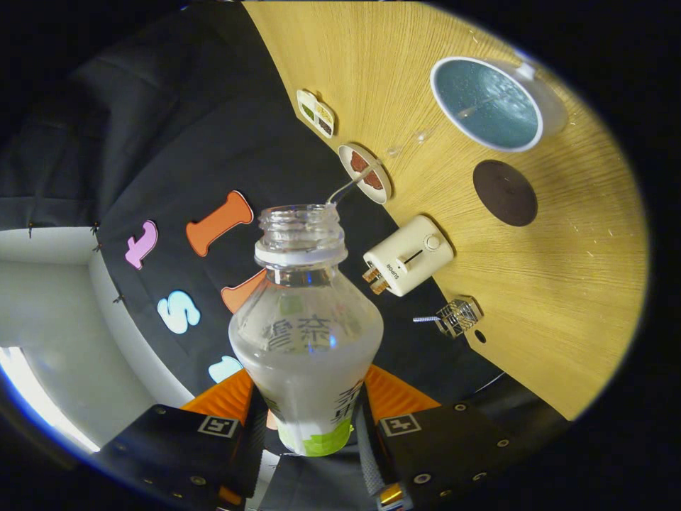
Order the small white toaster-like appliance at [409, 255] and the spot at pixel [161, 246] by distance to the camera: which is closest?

The small white toaster-like appliance at [409, 255].

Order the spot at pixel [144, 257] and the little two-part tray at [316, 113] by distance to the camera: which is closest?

The little two-part tray at [316, 113].

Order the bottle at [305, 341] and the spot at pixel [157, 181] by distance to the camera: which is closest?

The bottle at [305, 341].

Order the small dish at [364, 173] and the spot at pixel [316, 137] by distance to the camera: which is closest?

The small dish at [364, 173].

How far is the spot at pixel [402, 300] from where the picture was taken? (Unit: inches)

29 in.

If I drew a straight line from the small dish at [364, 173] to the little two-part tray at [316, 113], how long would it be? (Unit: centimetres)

22 cm.

